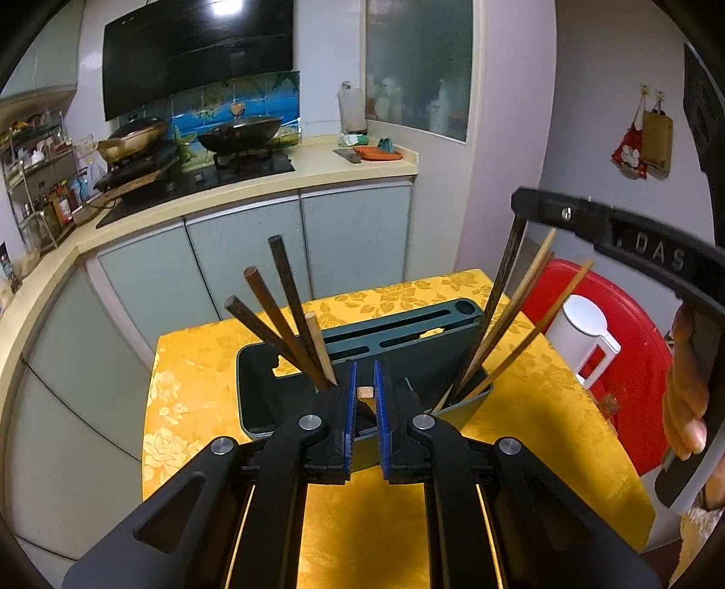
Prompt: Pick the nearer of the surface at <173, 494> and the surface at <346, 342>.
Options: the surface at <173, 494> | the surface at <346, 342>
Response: the surface at <173, 494>

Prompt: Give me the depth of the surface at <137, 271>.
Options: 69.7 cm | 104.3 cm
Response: 69.7 cm

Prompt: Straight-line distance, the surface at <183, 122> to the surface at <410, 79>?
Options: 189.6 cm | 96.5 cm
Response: 96.5 cm

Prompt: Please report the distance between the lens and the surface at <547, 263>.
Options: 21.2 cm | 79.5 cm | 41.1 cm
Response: 21.2 cm

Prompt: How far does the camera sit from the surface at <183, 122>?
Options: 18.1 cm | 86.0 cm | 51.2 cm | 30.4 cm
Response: 86.0 cm

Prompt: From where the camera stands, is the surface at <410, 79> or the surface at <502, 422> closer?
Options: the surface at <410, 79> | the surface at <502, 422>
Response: the surface at <502, 422>

